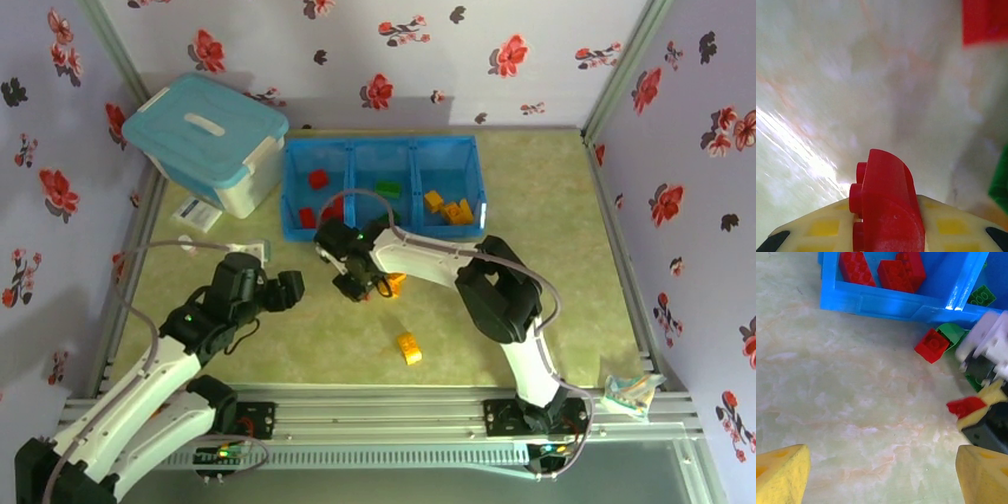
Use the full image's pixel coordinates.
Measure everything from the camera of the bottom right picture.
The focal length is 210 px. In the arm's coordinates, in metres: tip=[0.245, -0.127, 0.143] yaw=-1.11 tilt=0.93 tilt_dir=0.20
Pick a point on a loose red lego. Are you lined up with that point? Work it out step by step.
Loose red lego: pixel (932, 345)
Spot straight below the gripper: (840, 450)
Offset right in the picture ≈ 0.102 m
Offset up in the picture ≈ 0.130 m
Picture right, in the arm's axes = (cos(yaw), sin(yaw)) = (cos(-1.11), sin(-1.11)) = (0.445, -0.896)
Picture up, in the arm's axes = (-sin(yaw), cos(yaw)) = (0.896, 0.445)
Move = offset right · picture right + offset up · picture up = 0.102 · (0.445, -0.896) + 0.130 · (0.896, 0.445) = (0.162, -0.034) m
New position = tip + move = (0.245, -0.127) + (0.162, -0.034) = (0.407, -0.161) m
Distance to move = √(0.162² + (-0.034)²) = 0.166 m
Lined up (within 0.02 m)? 0.166 ≥ 0.02, so no
